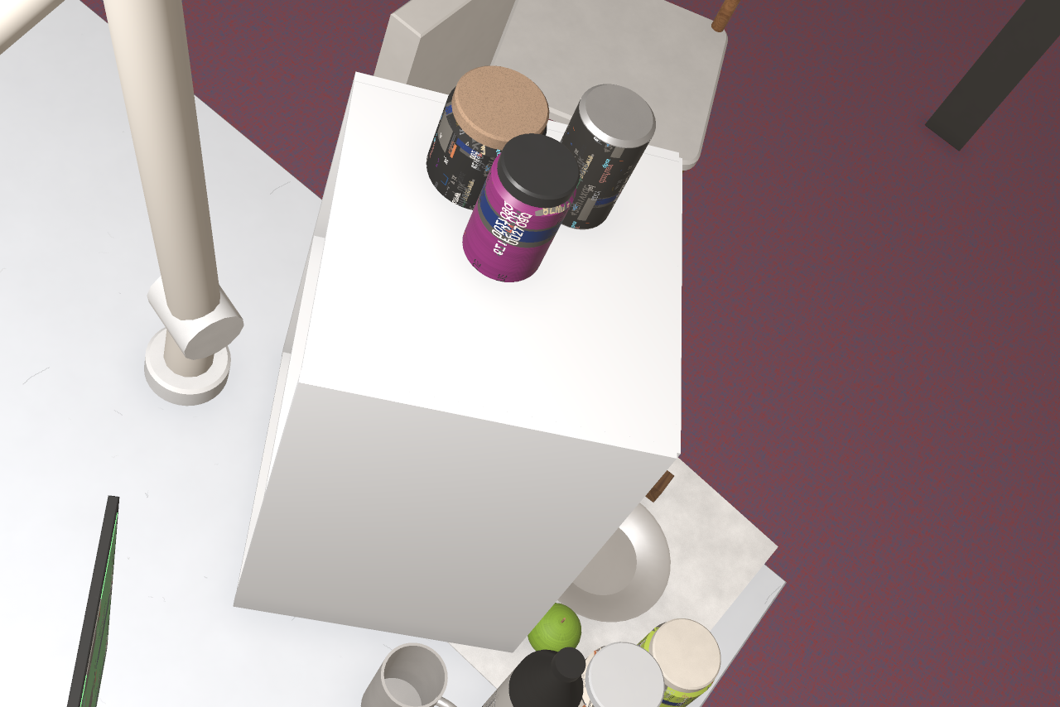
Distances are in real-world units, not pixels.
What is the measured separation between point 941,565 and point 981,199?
1.079 metres

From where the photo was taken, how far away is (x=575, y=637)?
146.9 cm

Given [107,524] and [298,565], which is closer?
[107,524]

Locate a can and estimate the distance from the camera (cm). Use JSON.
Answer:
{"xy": [605, 149], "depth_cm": 108.9}

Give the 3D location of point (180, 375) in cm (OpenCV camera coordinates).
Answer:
(-38.9, 2.4, 150.9)

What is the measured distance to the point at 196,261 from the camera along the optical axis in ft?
4.269

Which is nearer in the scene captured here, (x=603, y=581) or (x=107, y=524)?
(x=107, y=524)

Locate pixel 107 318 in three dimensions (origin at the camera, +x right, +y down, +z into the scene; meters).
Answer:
(-0.485, -0.040, 1.558)

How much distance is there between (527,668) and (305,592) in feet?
0.807

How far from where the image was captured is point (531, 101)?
3.644 feet

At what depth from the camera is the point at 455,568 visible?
130.6 cm

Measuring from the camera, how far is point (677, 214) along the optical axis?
1227mm

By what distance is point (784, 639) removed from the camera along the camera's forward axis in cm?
266.5

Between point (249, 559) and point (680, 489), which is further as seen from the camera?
point (680, 489)

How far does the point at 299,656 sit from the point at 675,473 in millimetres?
516

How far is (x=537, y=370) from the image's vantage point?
3.600ft

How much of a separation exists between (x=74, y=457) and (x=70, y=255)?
26.2 cm

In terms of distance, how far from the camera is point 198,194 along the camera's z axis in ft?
3.970
